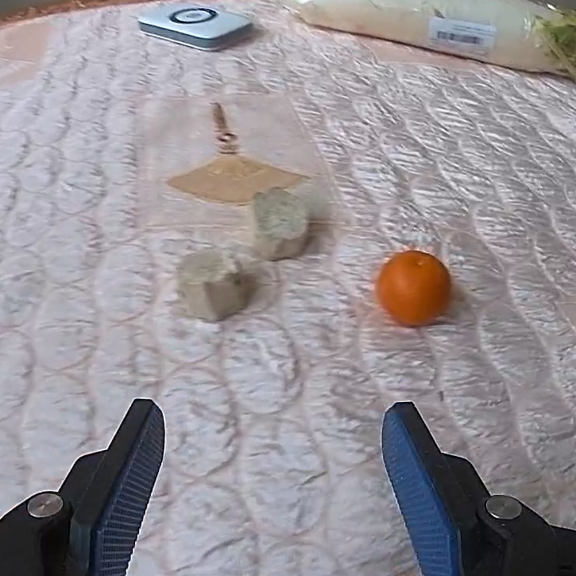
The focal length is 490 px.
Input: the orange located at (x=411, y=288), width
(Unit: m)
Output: roughly 0.032 meters
